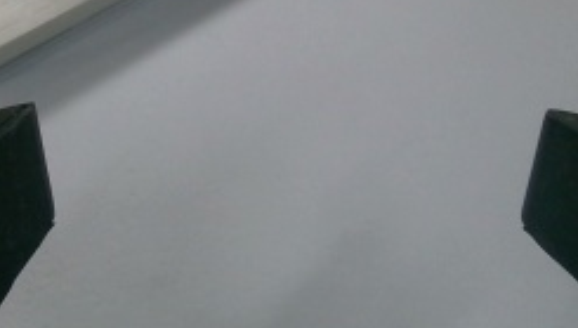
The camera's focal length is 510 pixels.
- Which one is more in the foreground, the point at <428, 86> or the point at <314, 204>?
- the point at <314, 204>
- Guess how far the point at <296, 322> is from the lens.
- 16.6 centimetres
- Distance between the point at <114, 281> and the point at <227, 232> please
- 4.2 centimetres
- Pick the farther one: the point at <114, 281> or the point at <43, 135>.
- the point at <43, 135>
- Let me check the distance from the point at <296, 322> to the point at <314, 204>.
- 4.5 centimetres
